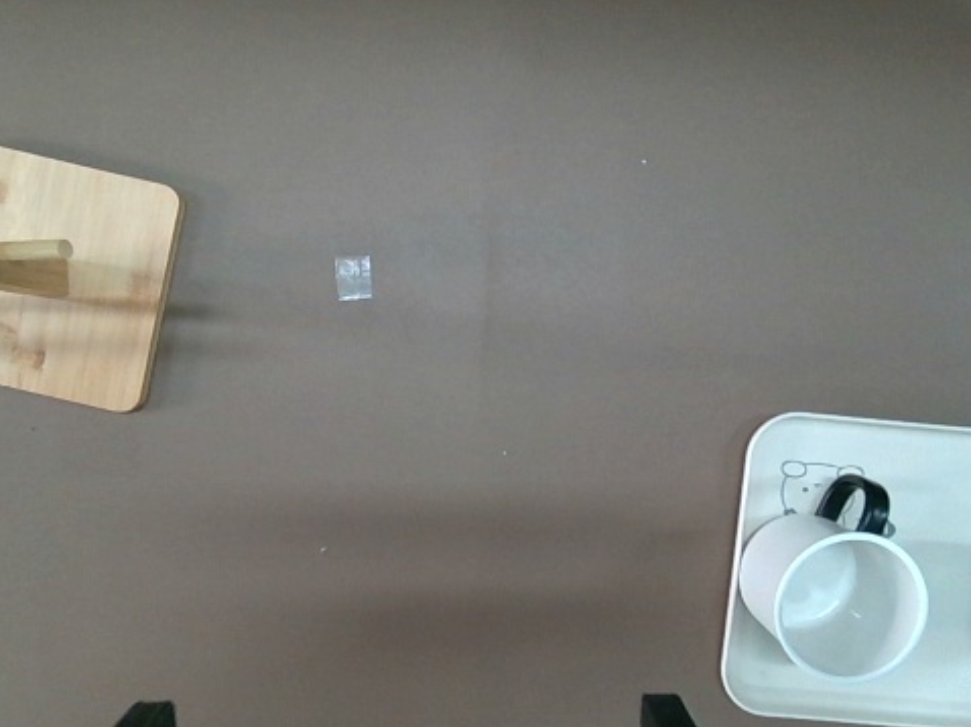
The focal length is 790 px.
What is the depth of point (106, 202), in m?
0.535
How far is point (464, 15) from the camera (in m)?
0.534
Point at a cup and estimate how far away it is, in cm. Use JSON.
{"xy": [833, 591], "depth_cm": 56.2}
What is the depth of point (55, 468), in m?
0.558
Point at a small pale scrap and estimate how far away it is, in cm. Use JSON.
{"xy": [350, 269], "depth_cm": 54.7}
